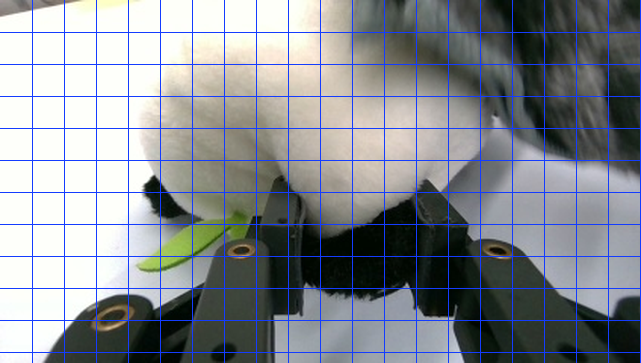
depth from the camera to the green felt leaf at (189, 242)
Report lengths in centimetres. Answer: Approximately 11.8 cm.
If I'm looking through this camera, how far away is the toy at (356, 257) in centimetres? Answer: Approximately 8.7 cm.
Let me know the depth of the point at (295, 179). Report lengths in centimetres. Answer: Approximately 8.8 cm.
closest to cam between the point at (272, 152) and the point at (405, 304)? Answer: The point at (272, 152).
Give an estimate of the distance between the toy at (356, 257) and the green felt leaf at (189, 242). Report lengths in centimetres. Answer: Approximately 6.5 cm.
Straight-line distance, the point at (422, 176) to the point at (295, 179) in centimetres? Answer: Approximately 3.5 cm.
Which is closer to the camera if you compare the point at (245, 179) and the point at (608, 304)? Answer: The point at (245, 179).
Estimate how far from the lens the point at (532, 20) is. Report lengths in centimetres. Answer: Approximately 11.1 cm.
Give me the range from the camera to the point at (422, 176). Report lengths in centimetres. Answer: Approximately 9.2 cm.
